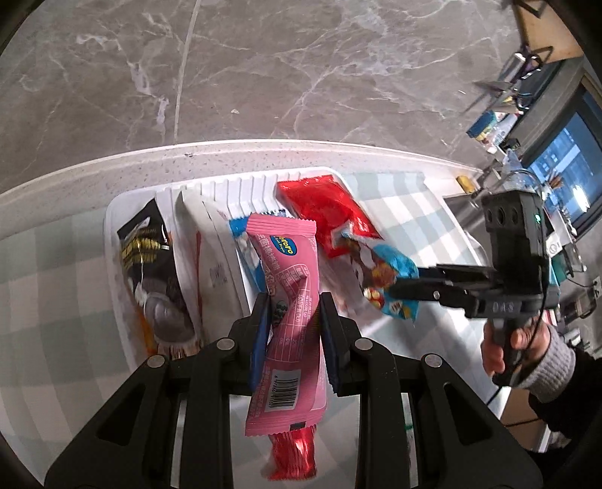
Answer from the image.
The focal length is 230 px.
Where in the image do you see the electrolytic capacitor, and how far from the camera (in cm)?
I can't answer that: there isn't an electrolytic capacitor in the photo.

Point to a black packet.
(151, 271)

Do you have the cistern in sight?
No

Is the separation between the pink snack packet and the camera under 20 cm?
Yes

